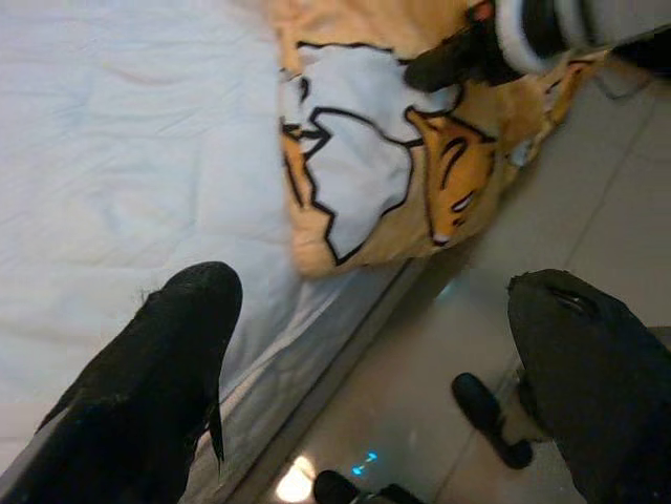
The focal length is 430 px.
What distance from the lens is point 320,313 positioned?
0.357 metres

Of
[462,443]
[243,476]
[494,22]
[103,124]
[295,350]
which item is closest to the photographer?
[494,22]

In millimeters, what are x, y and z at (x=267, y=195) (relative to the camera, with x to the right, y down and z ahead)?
(-51, -46, 312)

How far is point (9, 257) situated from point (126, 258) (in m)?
0.070

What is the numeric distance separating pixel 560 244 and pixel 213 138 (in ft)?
2.804

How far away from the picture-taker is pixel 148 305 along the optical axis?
7.8 centimetres

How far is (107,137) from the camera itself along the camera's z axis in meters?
0.312

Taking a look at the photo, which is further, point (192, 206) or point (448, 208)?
point (448, 208)

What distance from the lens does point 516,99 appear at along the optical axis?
1.381ft

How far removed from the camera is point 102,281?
0.891 feet

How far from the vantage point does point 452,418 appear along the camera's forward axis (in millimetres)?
808

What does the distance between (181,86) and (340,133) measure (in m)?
0.137

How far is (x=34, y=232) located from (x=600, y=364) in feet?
1.051

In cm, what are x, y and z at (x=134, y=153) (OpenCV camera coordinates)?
(-14.8, -7.7, 30.8)

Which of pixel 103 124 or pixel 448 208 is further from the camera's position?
pixel 448 208

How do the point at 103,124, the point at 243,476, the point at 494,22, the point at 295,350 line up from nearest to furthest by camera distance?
the point at 494,22 → the point at 103,124 → the point at 295,350 → the point at 243,476

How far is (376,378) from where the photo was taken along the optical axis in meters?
0.838

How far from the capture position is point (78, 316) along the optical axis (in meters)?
0.263

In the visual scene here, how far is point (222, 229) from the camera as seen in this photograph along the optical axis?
298 millimetres

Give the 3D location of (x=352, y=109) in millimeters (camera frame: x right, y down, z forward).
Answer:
(11, -111, 316)

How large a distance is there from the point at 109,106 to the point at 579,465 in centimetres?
36.7

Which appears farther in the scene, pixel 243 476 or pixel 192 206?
pixel 243 476

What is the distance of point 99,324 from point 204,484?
0.184 metres
